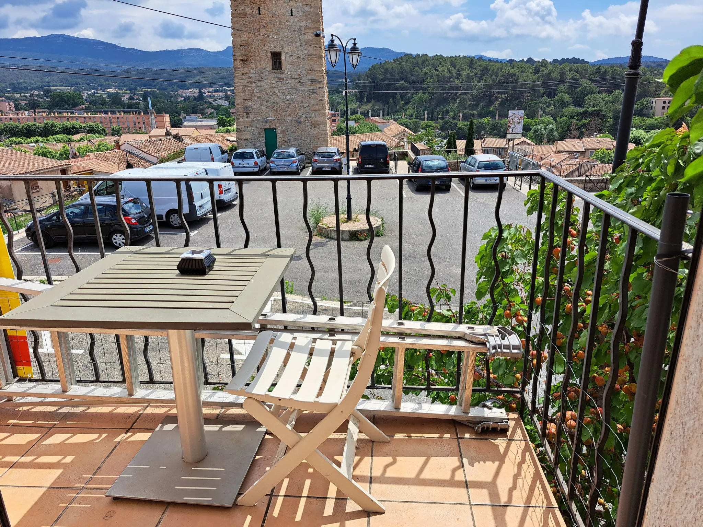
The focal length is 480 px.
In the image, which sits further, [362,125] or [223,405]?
[362,125]

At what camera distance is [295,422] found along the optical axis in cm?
215

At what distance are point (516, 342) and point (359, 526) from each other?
0.92 metres

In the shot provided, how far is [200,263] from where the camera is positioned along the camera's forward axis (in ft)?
5.92

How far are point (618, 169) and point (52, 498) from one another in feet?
8.94

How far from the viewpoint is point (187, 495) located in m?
1.71

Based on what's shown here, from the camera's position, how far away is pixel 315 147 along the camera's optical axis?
2836 cm

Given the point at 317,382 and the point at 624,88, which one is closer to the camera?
the point at 317,382

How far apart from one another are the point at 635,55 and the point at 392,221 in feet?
39.5

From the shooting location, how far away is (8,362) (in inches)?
93.8

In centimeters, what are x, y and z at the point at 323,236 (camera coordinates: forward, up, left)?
(1496, 85, 87)

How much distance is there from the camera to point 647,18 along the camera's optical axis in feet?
14.8

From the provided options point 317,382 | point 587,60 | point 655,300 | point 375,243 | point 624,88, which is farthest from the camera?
point 587,60

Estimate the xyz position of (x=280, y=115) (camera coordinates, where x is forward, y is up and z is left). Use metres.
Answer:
(27.97, 8.69, 4.16)

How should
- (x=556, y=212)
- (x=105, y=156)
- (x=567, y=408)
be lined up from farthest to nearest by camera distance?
(x=105, y=156) → (x=556, y=212) → (x=567, y=408)

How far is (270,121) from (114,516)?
28244 mm

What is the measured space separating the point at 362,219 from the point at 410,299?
239 inches

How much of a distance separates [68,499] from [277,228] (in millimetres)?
1345

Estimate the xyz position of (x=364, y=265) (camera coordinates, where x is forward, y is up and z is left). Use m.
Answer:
(12.20, -0.06, -0.34)

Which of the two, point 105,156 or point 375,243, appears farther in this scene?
point 105,156

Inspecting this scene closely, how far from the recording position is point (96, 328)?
58.9 inches

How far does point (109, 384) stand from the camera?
2471 mm

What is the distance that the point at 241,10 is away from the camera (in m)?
26.2
